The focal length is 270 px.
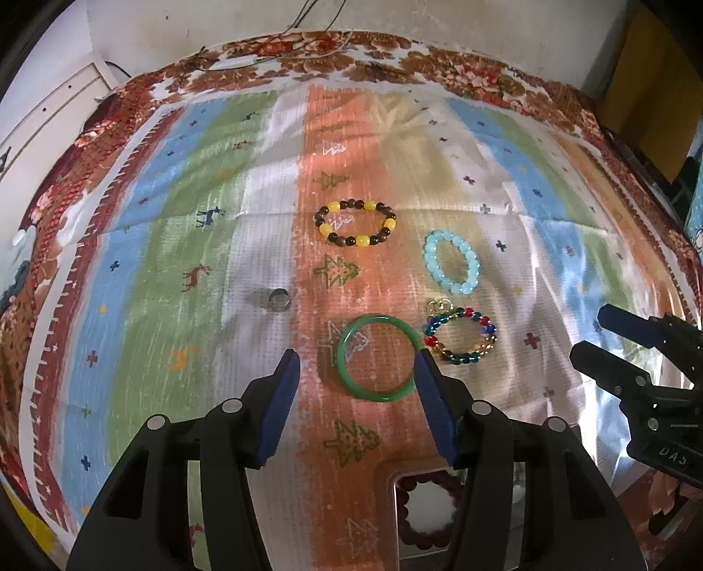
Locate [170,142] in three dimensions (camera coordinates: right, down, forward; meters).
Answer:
(-0.339, -0.269, 0.351)

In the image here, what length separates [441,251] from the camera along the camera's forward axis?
271mm

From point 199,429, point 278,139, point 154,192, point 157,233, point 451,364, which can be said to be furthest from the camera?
point 278,139

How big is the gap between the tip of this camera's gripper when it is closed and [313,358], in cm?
8.6

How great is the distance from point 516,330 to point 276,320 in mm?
229

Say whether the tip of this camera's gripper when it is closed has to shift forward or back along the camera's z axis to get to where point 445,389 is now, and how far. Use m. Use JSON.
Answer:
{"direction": "back", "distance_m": 0.045}

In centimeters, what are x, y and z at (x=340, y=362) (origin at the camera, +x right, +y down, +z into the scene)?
(-1.3, 5.7, 20.8)

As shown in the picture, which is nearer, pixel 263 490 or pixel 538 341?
pixel 263 490

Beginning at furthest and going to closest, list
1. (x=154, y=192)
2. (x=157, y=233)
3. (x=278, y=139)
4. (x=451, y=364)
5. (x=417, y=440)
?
(x=278, y=139) > (x=154, y=192) > (x=157, y=233) > (x=451, y=364) > (x=417, y=440)

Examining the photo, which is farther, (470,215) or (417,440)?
(470,215)

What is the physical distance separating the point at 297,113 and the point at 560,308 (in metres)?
0.495

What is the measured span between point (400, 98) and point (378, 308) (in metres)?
0.480

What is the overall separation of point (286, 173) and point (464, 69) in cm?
74.5

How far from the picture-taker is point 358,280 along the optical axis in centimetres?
24.7

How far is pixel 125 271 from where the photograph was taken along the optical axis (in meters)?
0.226

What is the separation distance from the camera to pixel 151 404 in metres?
0.165

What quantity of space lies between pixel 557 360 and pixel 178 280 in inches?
15.51

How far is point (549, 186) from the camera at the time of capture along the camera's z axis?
14.64 inches

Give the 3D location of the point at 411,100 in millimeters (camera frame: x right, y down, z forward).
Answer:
(115, -399, 459)

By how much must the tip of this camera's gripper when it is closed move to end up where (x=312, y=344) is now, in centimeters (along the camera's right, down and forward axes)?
(-3.5, 0.9, 8.2)

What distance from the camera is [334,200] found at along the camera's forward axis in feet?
0.967

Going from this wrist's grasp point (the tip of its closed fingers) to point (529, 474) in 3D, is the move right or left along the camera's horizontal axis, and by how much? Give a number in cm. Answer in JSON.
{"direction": "right", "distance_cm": 4.8}

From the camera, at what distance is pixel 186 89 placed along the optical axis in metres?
0.467

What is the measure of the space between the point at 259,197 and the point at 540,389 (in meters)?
0.363

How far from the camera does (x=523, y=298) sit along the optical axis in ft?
0.828

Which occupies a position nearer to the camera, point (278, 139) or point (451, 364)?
point (451, 364)

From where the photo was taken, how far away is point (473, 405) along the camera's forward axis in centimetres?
7.4
